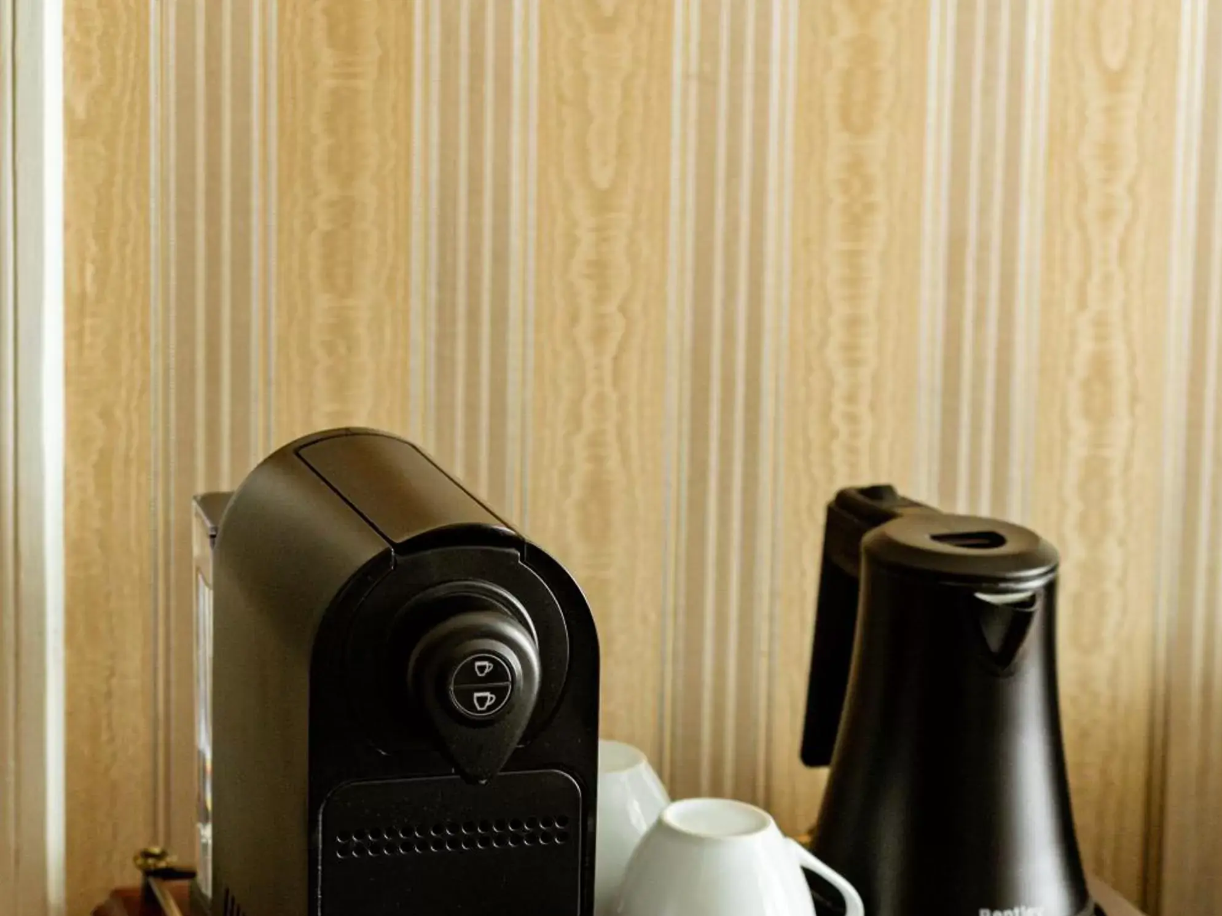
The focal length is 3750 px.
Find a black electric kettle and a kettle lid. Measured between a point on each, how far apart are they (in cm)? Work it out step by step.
Black electric kettle: at (942, 727), depth ≈ 170.9 cm
Kettle lid: at (961, 548), depth ≈ 170.5 cm
Difference in the image plane ≈ 8.2 cm
Depth difference = 170.9 - 170.5 = 0.4 cm
Distance = √(difference in the image plane² + depth difference²) = √(8.2² + 0.4²) = 8.2 cm
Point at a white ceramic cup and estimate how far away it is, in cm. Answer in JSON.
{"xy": [723, 904], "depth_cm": 164.7}
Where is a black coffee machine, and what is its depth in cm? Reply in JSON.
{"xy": [402, 800], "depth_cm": 148.6}
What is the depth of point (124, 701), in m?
1.882
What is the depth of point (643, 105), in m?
1.855
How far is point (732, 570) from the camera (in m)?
1.936
